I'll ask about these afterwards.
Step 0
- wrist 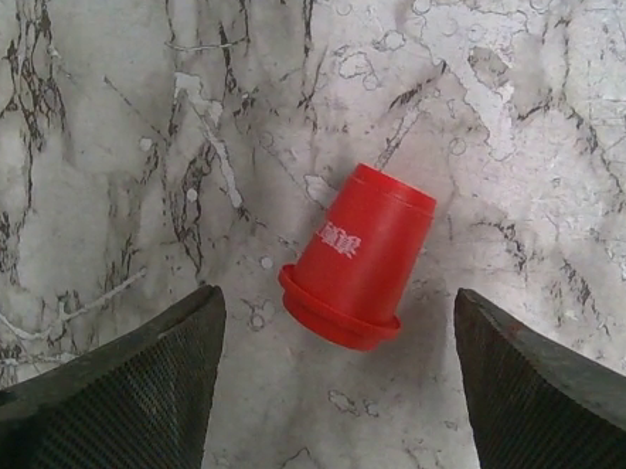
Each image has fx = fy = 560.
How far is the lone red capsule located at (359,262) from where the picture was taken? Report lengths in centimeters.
About 13.6 cm.

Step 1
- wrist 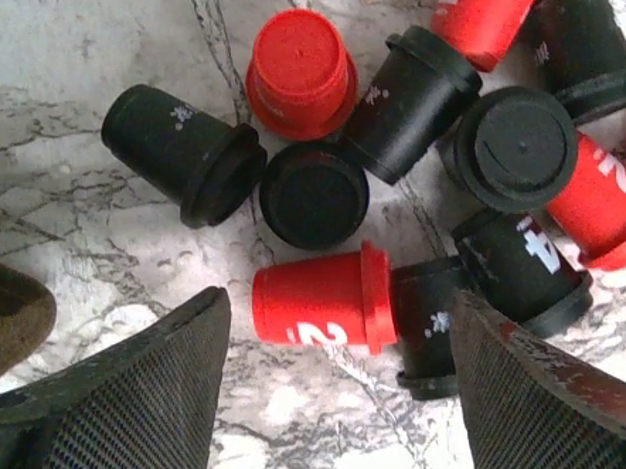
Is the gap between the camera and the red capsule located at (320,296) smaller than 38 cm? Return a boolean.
True

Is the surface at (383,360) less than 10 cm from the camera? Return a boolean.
False

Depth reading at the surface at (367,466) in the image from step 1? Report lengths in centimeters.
About 20.2 cm.

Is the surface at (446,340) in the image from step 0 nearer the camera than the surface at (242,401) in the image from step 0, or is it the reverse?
The surface at (446,340) in the image from step 0.

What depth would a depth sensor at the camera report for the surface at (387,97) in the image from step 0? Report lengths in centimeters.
About 15.6 cm.

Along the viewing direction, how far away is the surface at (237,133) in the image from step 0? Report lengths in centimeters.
About 17.6 cm.

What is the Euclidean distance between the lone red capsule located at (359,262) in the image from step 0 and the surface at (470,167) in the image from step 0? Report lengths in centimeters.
About 4.4 cm.

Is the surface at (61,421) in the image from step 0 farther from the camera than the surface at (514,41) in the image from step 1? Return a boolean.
False

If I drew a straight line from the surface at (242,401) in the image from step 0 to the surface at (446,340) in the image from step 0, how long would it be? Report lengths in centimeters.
About 7.6 cm.

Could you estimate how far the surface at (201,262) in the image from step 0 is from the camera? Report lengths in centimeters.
About 19.0 cm.

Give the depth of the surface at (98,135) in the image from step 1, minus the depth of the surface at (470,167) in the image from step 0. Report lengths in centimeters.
3.8 cm.

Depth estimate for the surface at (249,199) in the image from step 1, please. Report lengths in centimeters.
About 19.3 cm.

